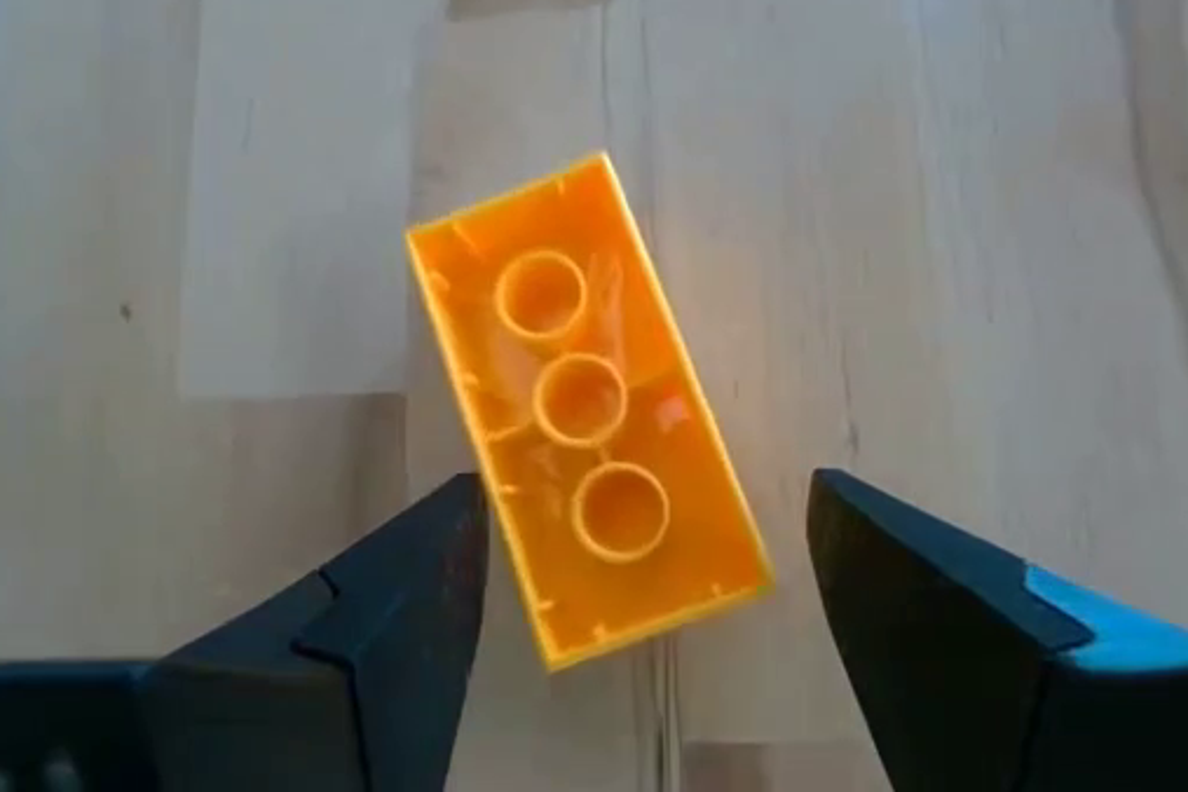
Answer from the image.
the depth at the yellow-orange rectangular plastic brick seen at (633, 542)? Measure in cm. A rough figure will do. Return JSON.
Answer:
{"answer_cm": 10}
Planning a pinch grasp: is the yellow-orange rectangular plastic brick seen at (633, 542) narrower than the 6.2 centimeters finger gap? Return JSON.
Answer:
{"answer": true}
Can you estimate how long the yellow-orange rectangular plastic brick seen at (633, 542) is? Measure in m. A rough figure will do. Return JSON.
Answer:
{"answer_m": 0.06}
